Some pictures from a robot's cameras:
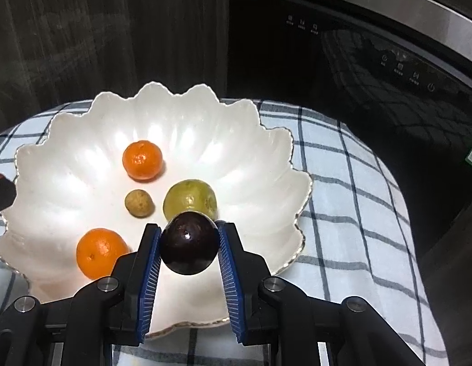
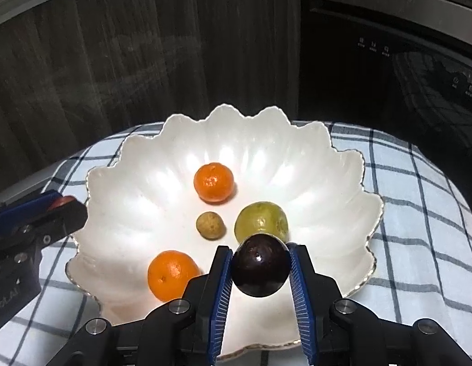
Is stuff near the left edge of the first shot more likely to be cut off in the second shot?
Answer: No.
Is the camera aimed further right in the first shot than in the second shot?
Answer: Yes.
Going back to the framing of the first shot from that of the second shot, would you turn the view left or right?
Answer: Right.
